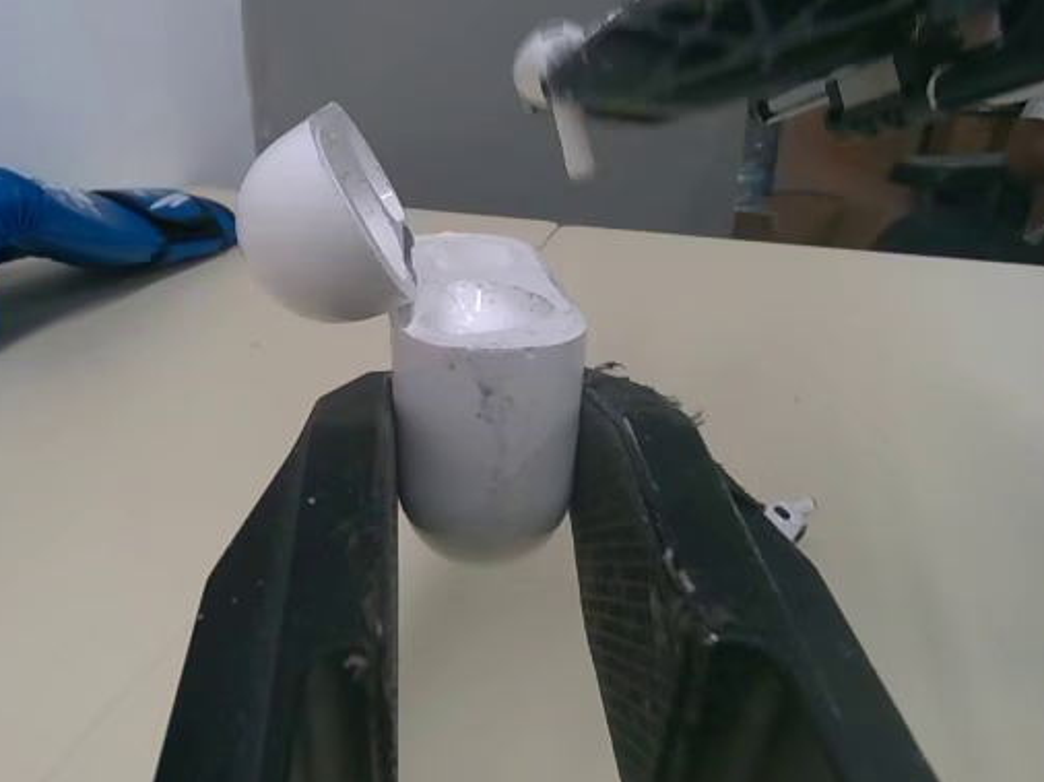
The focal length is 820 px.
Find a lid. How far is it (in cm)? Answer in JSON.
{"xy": [320, 217], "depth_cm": 8.7}
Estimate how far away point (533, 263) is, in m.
0.097
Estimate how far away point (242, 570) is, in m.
0.066
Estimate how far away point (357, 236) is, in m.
0.087
